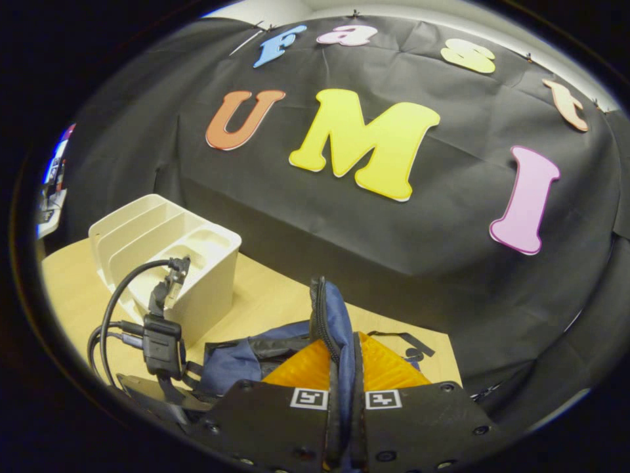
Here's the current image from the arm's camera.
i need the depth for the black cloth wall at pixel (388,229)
About 48.2 centimetres.
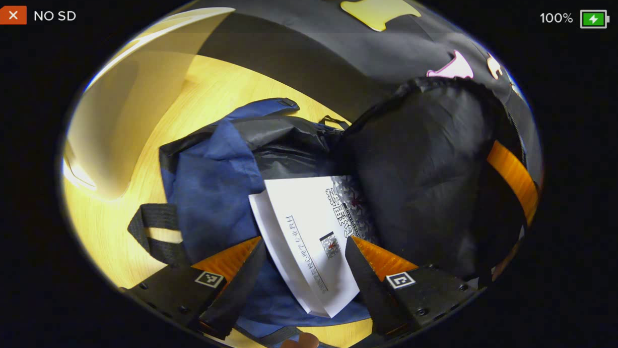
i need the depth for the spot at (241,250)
About 11.1 centimetres.
